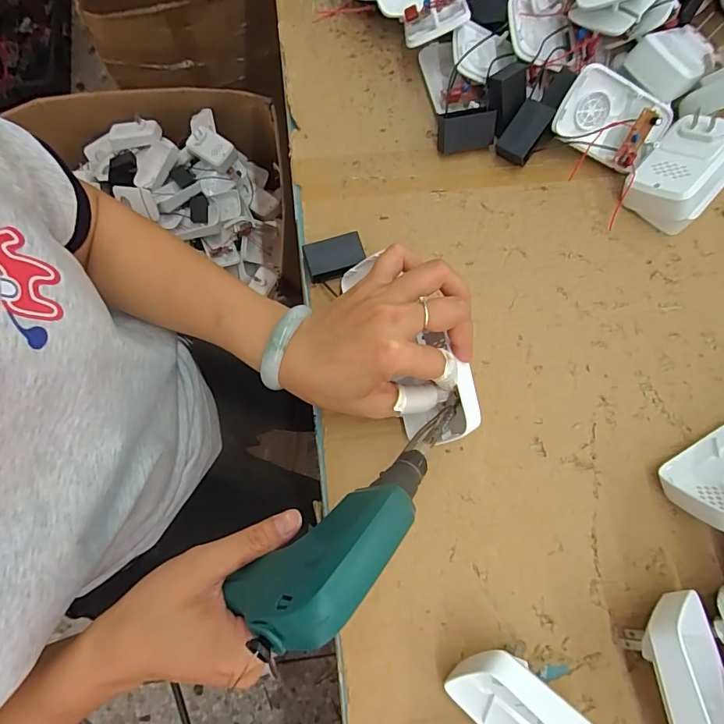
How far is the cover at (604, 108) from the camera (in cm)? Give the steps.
Edges: (570, 86), (658, 141)
True span ≈ 9.0 cm
Span in the image = √((658 − 570)² + (141 − 86)²) = 104 px
Focal length ≈ 450 px
Depth = focal length × true span / span in the image = 450 × 9.0 / 104 = 38.9 cm
